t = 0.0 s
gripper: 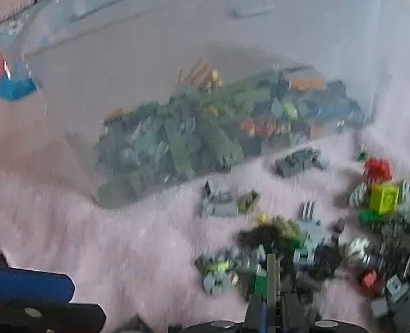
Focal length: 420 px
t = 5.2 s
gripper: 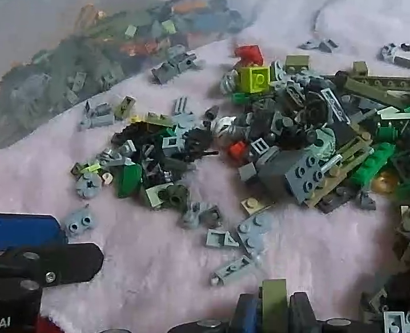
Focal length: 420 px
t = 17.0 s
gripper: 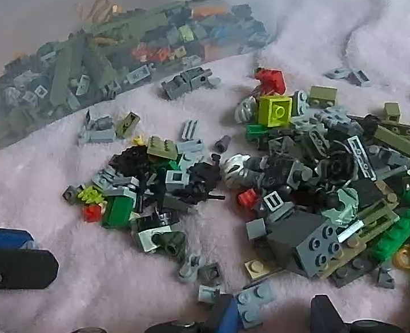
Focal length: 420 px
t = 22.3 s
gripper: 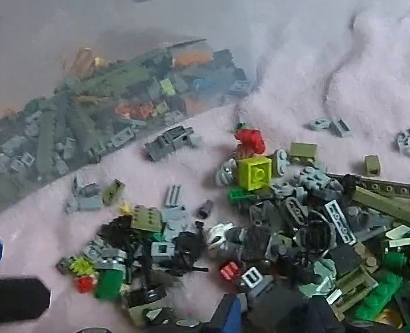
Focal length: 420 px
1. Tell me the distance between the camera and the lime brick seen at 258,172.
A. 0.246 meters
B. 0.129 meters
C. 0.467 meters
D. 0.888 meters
A. 0.246 meters
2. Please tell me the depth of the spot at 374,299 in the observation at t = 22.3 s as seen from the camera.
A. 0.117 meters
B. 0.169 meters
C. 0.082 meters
B. 0.169 meters
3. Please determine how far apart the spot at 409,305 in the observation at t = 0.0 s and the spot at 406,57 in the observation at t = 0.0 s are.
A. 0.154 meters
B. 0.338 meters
B. 0.338 meters
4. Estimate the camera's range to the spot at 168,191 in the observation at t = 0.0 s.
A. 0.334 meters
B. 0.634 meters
A. 0.334 meters
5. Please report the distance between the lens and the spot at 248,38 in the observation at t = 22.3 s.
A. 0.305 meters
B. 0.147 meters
A. 0.305 meters
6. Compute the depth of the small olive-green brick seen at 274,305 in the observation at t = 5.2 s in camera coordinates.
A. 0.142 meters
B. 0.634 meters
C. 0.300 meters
A. 0.142 meters
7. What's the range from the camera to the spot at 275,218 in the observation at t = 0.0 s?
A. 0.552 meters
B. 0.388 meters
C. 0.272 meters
C. 0.272 meters
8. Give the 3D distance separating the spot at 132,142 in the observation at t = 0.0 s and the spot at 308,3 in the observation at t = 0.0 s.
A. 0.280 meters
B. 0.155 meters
B. 0.155 meters
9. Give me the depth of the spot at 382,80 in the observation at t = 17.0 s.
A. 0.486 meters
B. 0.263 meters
B. 0.263 meters
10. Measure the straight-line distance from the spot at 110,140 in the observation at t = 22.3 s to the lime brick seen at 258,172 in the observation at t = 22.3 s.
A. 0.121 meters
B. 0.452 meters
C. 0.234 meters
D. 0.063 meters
A. 0.121 meters
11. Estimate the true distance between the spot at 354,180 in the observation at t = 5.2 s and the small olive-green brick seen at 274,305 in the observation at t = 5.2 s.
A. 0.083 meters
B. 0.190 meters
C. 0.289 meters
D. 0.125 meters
A. 0.083 meters
